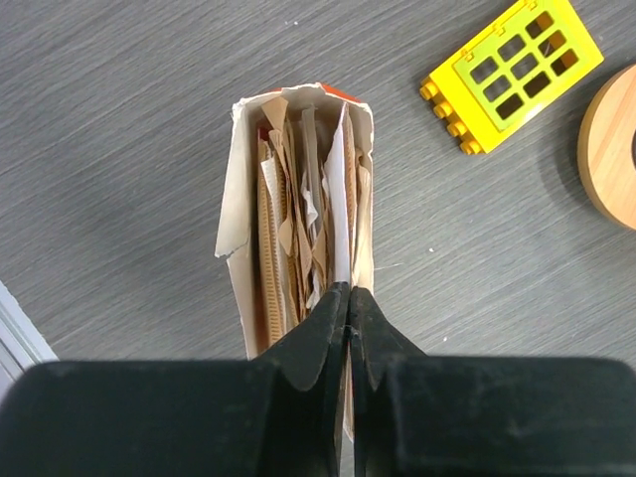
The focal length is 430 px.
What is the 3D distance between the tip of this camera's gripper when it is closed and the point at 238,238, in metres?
0.066

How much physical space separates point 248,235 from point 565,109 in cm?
25.1

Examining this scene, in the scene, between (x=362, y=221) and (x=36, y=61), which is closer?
(x=362, y=221)

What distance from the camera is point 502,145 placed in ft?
0.998

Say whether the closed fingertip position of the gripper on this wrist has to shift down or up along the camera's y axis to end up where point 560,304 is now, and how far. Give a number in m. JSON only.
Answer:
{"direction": "down", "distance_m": 0.034}

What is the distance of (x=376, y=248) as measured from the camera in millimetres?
322

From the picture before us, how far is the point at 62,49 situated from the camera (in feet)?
1.006

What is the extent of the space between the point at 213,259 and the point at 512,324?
238 millimetres

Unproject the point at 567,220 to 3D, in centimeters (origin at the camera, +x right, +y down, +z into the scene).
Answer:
(19.1, -1.4, 31.2)

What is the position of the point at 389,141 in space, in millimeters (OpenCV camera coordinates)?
(52, -70, 307)

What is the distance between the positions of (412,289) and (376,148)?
0.110m

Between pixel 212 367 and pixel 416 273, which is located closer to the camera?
pixel 212 367

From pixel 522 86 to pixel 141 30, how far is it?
257mm

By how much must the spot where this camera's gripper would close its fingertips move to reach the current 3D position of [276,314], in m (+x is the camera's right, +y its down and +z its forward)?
(-0.029, 0.017, 0.052)

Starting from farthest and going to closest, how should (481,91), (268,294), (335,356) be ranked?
(481,91) → (268,294) → (335,356)

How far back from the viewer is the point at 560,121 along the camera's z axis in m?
0.299

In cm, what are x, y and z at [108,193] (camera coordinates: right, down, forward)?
(-15.0, -3.3, 32.3)

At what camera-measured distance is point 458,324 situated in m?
0.330

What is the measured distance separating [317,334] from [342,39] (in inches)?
10.09

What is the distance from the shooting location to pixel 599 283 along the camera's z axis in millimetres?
319

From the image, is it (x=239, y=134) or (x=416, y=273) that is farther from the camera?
(x=416, y=273)

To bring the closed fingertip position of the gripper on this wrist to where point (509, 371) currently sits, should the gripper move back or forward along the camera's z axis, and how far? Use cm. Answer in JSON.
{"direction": "back", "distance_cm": 11.6}

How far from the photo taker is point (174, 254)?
1.080 feet

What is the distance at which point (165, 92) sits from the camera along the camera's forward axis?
0.308 meters

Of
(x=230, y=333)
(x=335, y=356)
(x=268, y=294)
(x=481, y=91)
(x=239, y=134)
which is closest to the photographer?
(x=335, y=356)

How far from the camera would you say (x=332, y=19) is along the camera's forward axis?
0.294 meters

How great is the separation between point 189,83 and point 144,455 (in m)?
0.312
